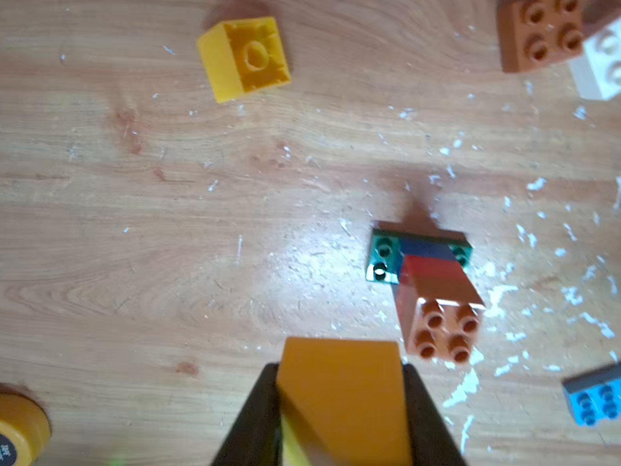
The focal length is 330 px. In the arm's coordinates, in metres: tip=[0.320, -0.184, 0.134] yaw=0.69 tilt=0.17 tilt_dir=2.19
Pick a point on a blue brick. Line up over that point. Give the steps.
Blue brick: at (614, 391)
Where the gripper would land: (335, 379)
Offset right in the image ≈ 0.201 m
Offset up in the image ≈ -0.122 m
Image right, in the arm's axes = (cos(yaw), sin(yaw)) = (cos(0.69), sin(0.69)) = (0.771, 0.637)
Image up, in the arm's axes = (-sin(yaw), cos(yaw)) = (-0.637, 0.771)
Move = offset right * image right + offset up * image up = 0.201 * (0.771, 0.637) + (-0.122) * (-0.637, 0.771) = (0.233, 0.034) m
Goal = tip + move = (0.320, -0.184) + (0.233, 0.034) = (0.553, -0.150) m
Length of the move = sqrt(0.233^2 + 0.034^2) = 0.235 m
Lined up before moving (within 0.02 m)? 0.235 >= 0.02, so no
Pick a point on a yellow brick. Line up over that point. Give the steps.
Yellow brick: at (241, 50)
Where the gripper would land: (335, 379)
Offset right in the image ≈ -0.045 m
Offset up in the image ≈ 0.093 m
Image right, in the arm's axes = (cos(yaw), sin(yaw)) = (cos(0.69), sin(0.69)) = (0.771, 0.637)
Image up, in the arm's axes = (-sin(yaw), cos(yaw)) = (-0.637, 0.771)
Move = offset right * image right + offset up * image up = -0.045 * (0.771, 0.637) + 0.093 * (-0.637, 0.771) = (-0.094, 0.043) m
Goal = tip + move = (0.320, -0.184) + (-0.094, 0.043) = (0.226, -0.141) m
Length of the move = sqrt((-0.094)^2 + 0.043^2) = 0.103 m
Lined up before moving (within 0.02 m)? 0.103 >= 0.02, so no
